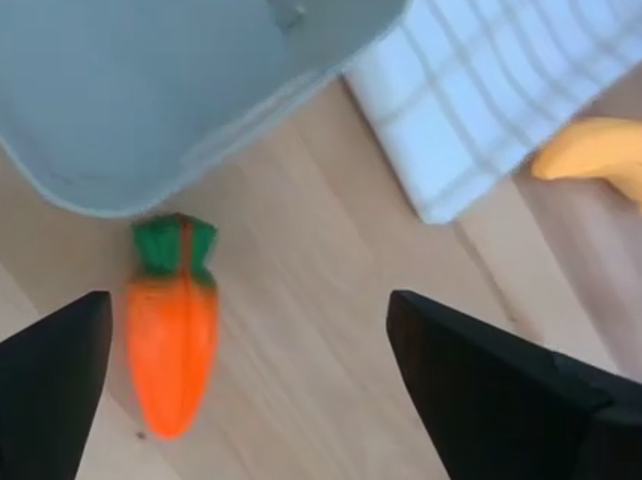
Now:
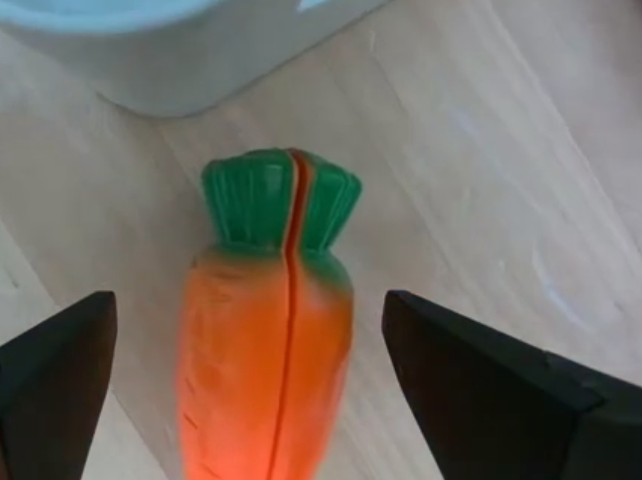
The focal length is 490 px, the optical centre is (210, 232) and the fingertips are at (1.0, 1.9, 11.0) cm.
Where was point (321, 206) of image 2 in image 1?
[199, 246]
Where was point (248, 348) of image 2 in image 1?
[166, 321]
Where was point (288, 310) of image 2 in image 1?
[186, 300]
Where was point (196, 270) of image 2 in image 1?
[133, 284]
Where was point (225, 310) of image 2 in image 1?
[152, 304]
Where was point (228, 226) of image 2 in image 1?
[149, 261]
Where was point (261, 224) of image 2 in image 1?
[166, 258]
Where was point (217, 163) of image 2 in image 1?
[139, 224]
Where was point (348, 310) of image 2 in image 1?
[216, 297]
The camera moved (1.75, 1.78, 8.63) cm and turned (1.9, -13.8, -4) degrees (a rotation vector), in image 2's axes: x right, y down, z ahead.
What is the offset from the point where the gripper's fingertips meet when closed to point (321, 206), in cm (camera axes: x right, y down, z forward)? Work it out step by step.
Same point in image 1: (199, 246)
Lens distortion: small
With the camera's turn undone = (199, 246) rotated by (-1.9, 13.8, 4) degrees = (317, 266)
Parallax in y = 266 - 206 = 60 px
Pixels from centre = 266 - 232 = 34 px
Depth = (focal length · move down - pixels from centre · move ahead) / parallax = (490 · 1.78 - 34 · 8.63) / 60 = (872.2 - 293.42) / 60 = 578.78 / 60 = 9.6 cm
Right of the camera = (x - centre x) · depth / focal length = (321 - 210) · 9.6 / 490 = 2.2 cm
Down from the camera = (y - centre y) · depth / focal length = (206 - 232) · 9.6 / 490 = -0.5 cm
Offset = (right, down, depth) - fingertips = (2.2, -0.5, 9.6) - (1.0, 1.9, 11.0) = (1.2, -2.4, -1.4) cm
Between the fingers? no
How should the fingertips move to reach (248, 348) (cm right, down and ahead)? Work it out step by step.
Same point in image 1: (166, 321)
Lens distortion: small
With the camera's turn undone = (166, 321) rotated by (-1.9, 13.8, 4) degrees = (278, 339)
Parallax in x = 278 - 248 = 30 px
Pixels from centre = 278 - 210 = 68 px
Depth = (focal length · move right - pixels from centre · move ahead) / parallax = (490 · 1.75 - 68 · 8.63) / 30 = (857.5 - 586.84) / 30 = 270.66 / 30 = 9.0 cm
Right of the camera = (x - centre x) · depth / focal length = (248 - 210) · 9.0 / 490 = 0.7 cm
Down from the camera = (y - centre y) · depth / focal length = (348 - 232) · 9.0 / 490 = 2.1 cm
Offset = (right, down, depth) - fingertips = (0.7, 2.1, 9.0) - (1.0, 1.9, 11.0) = (-0.3, 0.2, -2.0) cm
Between the fingers? yes
